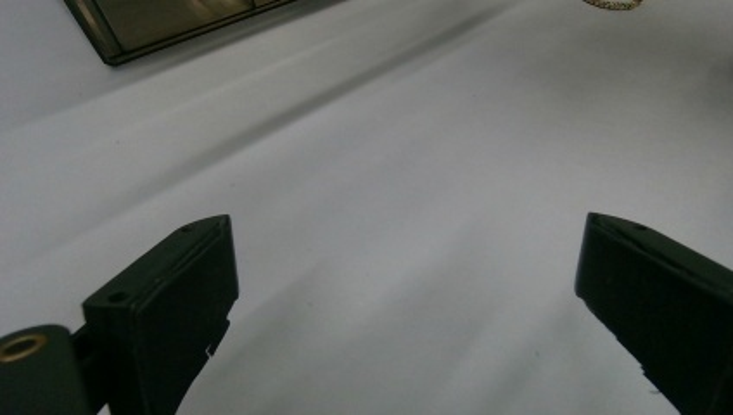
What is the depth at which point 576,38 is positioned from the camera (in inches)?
8.49

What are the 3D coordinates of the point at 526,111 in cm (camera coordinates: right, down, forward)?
(7.7, -4.5, 17.8)

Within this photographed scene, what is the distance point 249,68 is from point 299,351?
5.56 inches

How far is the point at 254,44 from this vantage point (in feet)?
0.65

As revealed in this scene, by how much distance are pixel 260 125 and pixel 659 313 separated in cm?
15.0

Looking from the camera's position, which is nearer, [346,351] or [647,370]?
[647,370]

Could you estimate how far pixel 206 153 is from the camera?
155 mm

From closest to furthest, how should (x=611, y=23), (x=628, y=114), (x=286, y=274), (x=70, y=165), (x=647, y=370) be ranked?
(x=647, y=370) < (x=286, y=274) < (x=70, y=165) < (x=628, y=114) < (x=611, y=23)

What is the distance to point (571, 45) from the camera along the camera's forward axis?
8.30 inches

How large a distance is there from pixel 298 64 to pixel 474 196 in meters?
0.11

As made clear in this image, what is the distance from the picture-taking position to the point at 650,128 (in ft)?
0.57

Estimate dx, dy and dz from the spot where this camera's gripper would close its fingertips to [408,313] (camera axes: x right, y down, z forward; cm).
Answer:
(0.3, 2.8, 0.8)

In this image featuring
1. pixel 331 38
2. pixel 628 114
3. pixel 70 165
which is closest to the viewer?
pixel 70 165

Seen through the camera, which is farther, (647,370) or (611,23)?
(611,23)

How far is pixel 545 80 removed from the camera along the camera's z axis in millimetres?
192

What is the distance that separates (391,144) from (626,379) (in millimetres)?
116

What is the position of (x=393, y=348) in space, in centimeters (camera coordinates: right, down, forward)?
(0.9, 4.3, 11.4)

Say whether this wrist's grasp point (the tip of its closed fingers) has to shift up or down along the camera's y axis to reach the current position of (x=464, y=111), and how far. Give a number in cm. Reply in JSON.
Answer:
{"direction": "up", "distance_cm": 5.2}

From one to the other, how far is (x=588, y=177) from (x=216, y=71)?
178 millimetres

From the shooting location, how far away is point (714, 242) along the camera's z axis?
14.1 centimetres

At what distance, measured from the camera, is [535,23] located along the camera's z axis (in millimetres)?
223

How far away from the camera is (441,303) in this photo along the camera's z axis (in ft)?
0.40

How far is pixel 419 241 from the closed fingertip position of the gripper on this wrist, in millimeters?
26

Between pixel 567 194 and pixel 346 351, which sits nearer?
pixel 346 351

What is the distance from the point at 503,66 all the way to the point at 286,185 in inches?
5.25

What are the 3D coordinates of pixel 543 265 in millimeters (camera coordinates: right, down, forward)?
(63, 21, 132)

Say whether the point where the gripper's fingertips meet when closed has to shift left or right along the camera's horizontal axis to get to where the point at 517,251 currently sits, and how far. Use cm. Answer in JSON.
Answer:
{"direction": "right", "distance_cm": 4.4}
